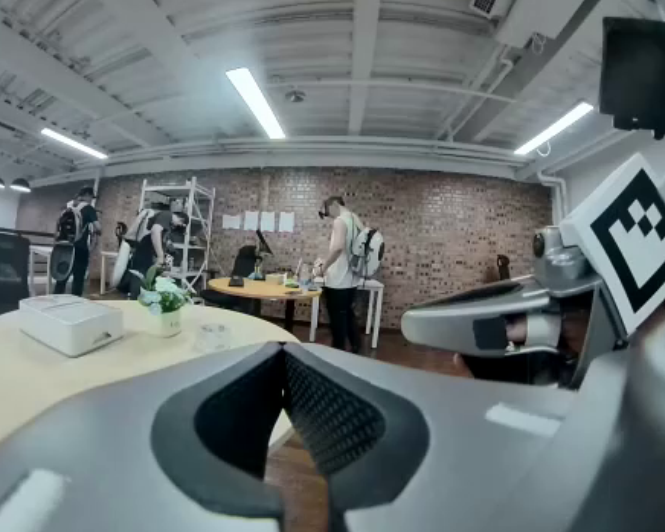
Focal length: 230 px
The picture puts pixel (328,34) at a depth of 1.40 meters.
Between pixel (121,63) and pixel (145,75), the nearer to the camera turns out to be pixel (121,63).
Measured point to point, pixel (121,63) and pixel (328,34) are 2.20 meters apart.
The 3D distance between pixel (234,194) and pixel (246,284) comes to 1.92 meters.
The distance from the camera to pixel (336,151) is 3.08 meters.
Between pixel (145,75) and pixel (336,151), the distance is 2.70 meters.
